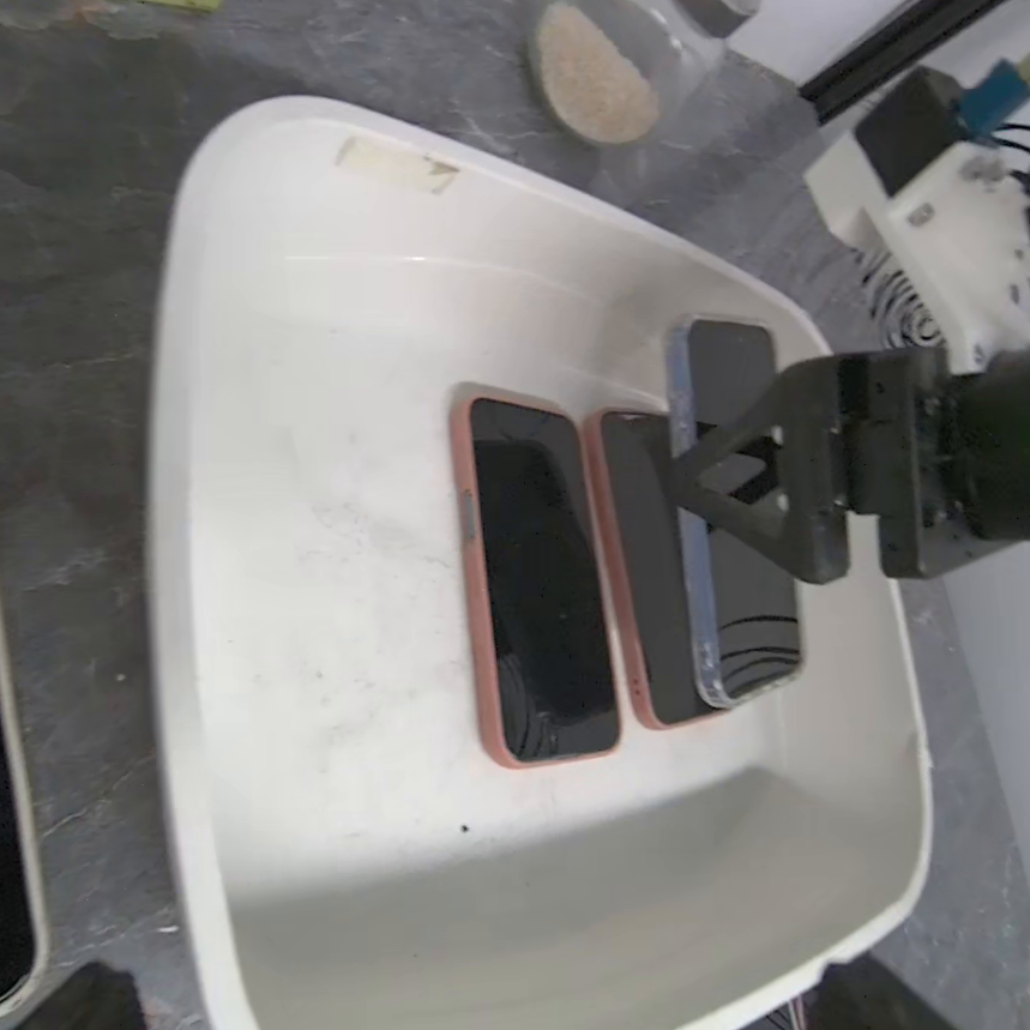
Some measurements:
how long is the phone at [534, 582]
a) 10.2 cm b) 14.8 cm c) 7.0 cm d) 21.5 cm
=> b
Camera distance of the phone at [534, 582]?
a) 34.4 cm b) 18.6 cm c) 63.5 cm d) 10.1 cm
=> a
